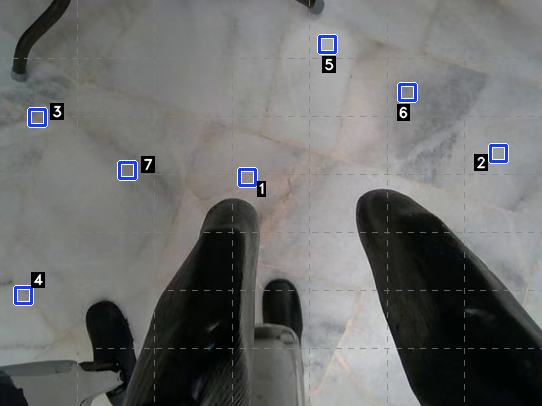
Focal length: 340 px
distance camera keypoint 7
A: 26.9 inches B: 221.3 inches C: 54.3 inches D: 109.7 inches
A

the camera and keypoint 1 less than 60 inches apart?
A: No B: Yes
B

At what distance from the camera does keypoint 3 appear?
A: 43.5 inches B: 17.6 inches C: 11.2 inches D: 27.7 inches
D

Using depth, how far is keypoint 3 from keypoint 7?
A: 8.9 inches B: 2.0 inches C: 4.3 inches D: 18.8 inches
A

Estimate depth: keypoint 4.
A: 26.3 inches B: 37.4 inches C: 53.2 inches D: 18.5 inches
A

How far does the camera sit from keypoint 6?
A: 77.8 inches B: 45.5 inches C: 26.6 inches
C

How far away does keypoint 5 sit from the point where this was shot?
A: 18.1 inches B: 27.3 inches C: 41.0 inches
B

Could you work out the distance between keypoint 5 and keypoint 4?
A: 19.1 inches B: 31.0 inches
B

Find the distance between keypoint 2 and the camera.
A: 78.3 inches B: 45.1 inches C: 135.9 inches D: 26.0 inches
D

